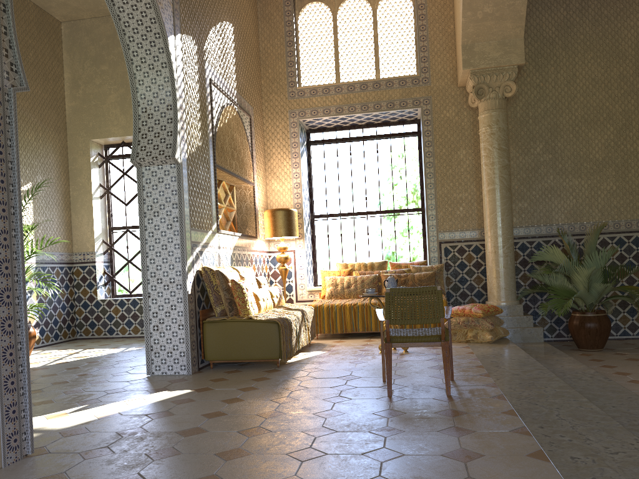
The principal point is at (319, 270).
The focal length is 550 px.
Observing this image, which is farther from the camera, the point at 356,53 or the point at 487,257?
the point at 356,53

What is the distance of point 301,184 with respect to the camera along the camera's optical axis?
12879 millimetres

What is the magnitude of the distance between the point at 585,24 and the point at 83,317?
529 inches

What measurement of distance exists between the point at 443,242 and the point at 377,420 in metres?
7.77

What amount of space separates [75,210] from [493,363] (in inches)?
427

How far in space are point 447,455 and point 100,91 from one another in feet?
42.2

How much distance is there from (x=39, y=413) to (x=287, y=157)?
27.3ft

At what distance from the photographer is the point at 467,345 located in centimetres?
958

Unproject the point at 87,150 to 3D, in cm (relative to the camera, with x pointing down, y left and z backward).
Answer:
(-299, 578, -1377)

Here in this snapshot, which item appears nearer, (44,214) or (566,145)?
(566,145)

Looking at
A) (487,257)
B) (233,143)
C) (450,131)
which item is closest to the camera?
(233,143)

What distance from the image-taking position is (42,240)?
11.0m

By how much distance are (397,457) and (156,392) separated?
12.7ft

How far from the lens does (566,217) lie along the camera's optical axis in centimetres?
1193

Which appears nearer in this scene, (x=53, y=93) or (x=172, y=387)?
(x=172, y=387)

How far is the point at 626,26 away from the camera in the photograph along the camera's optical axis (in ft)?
38.4

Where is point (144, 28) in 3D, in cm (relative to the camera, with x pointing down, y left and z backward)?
(-341, 246, -777)

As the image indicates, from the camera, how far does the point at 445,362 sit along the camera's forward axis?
618 centimetres

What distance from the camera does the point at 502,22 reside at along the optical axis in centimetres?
1083

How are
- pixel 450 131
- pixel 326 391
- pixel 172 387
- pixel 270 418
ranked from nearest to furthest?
pixel 270 418 < pixel 326 391 < pixel 172 387 < pixel 450 131

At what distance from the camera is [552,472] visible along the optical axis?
3.74 meters

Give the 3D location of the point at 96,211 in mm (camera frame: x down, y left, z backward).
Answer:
(-1475, 5612, -13899)

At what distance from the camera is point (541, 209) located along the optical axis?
1202 cm
